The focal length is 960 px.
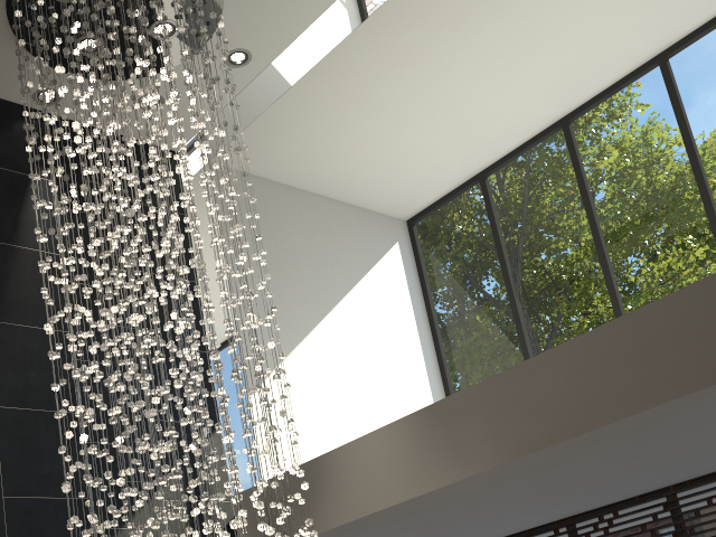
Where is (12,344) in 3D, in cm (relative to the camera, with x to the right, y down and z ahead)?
(-212, 45, 582)

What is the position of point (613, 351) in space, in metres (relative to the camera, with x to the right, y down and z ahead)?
(1.28, 0.43, 4.97)

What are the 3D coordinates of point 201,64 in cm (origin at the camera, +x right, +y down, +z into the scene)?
(-97, -124, 625)

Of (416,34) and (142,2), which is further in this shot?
(416,34)

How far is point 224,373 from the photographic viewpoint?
6.92 m

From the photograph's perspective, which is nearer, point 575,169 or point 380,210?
point 575,169

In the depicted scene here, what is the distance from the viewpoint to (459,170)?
8.77 meters

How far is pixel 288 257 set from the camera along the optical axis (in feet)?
26.2

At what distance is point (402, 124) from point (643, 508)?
11.4 feet

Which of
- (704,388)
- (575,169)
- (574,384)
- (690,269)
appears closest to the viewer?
(704,388)

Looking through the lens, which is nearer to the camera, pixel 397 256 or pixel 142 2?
pixel 142 2

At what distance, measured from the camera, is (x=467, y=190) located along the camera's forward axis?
29.4ft

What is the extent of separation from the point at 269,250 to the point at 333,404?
1.35 metres

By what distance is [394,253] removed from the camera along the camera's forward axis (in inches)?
356

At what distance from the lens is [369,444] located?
19.8 feet

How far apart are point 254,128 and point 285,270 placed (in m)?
1.13

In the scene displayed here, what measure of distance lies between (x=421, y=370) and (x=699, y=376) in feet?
13.4

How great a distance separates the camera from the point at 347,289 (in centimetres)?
834

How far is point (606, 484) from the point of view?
6.47 metres

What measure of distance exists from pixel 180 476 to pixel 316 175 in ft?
14.5

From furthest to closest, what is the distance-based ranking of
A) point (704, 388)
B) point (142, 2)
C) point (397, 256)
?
point (397, 256)
point (142, 2)
point (704, 388)

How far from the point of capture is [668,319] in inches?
189

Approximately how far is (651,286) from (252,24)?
347 cm
